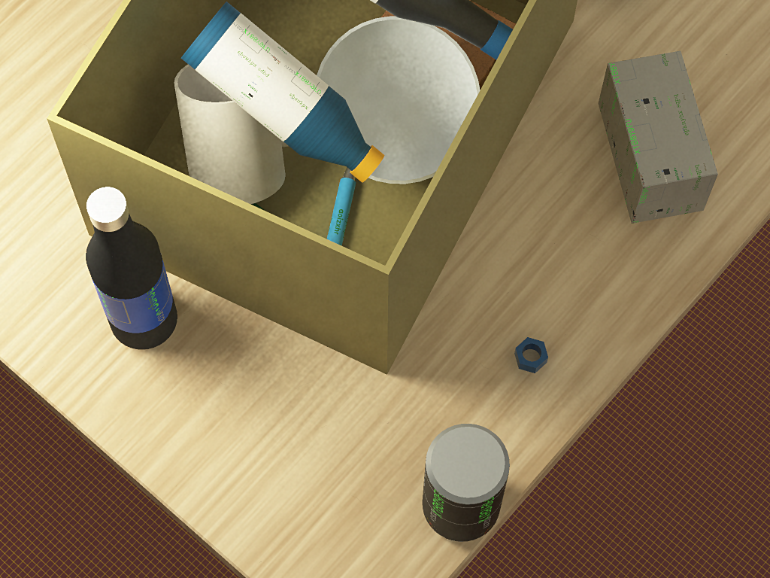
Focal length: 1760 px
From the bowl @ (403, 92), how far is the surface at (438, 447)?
0.36 m
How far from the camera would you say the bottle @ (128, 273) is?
1.40 m
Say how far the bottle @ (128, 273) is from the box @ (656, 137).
0.48 m
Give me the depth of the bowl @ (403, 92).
1.58 m
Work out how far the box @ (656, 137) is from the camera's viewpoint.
1.54 m
